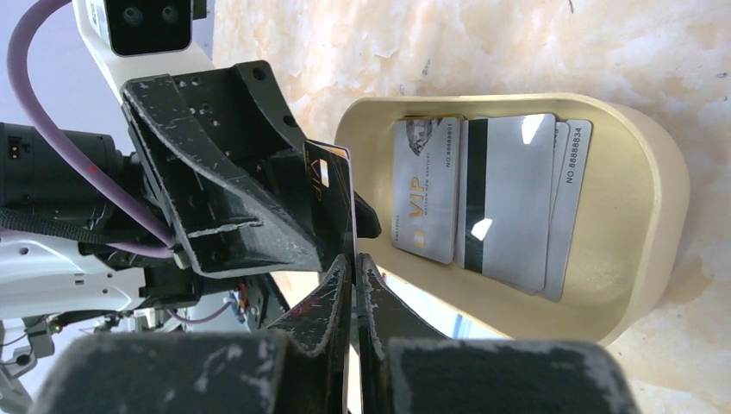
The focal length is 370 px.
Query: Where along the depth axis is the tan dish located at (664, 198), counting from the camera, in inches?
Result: ~4.5 inches
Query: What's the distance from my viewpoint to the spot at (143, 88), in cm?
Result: ~17.2 centimeters
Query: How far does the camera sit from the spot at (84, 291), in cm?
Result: ~41.0 centimeters
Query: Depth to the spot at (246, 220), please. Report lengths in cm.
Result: ~17.4 centimeters
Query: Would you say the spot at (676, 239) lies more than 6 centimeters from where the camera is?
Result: yes
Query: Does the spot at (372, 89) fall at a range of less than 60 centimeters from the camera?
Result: yes
